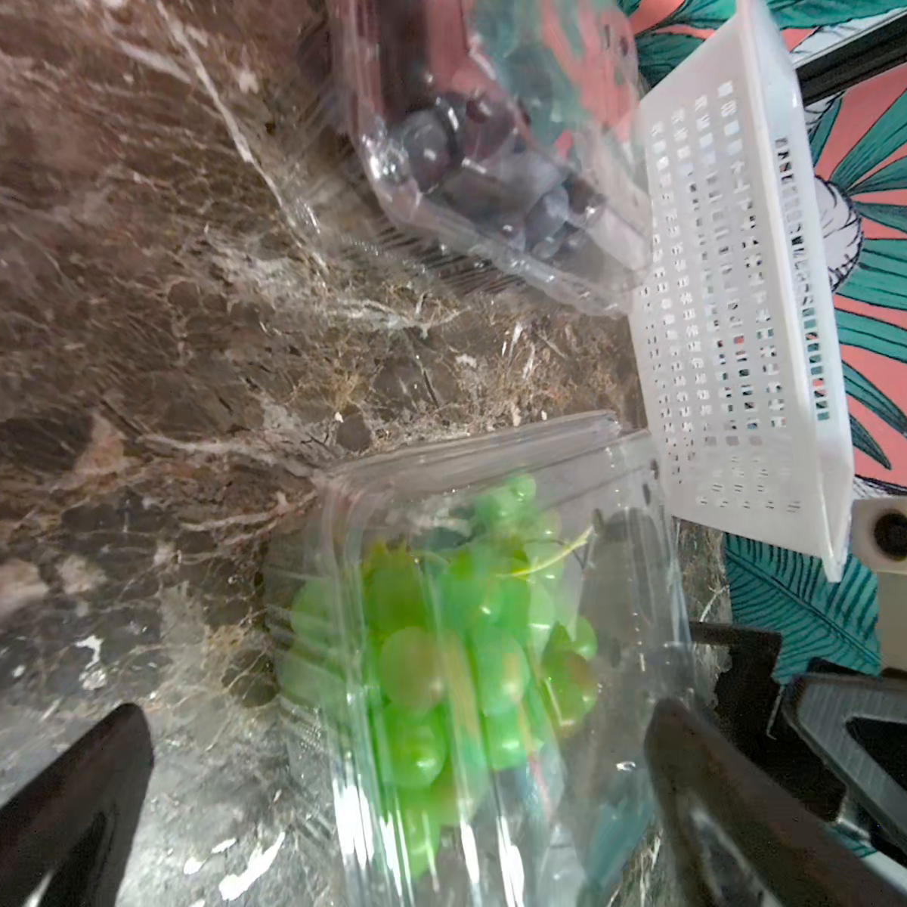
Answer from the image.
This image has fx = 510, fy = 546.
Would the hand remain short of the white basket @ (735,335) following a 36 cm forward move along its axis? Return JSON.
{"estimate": false}
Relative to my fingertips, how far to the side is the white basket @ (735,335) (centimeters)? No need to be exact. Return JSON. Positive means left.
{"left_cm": -22}
